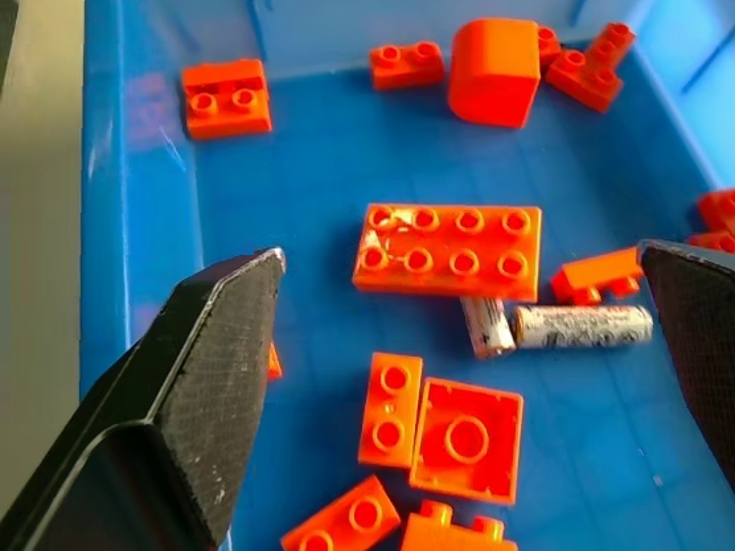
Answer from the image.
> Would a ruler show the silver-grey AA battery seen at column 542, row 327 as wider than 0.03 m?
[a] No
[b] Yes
[a] No
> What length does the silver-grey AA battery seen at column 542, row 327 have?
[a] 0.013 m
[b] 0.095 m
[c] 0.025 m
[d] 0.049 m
[d] 0.049 m
